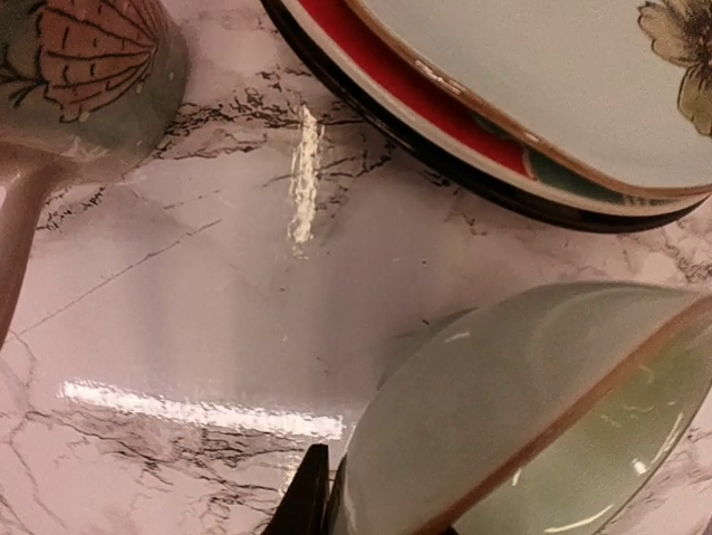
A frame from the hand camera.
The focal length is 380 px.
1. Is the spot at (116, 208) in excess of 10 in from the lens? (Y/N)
N
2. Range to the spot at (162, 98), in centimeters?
The depth is 10.3 cm.
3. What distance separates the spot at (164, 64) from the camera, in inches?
I'd estimate 3.7 in.
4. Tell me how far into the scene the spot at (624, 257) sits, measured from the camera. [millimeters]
It's about 130 mm away.
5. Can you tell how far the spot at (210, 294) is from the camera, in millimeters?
Close to 124 mm.
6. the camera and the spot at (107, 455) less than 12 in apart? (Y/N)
Y
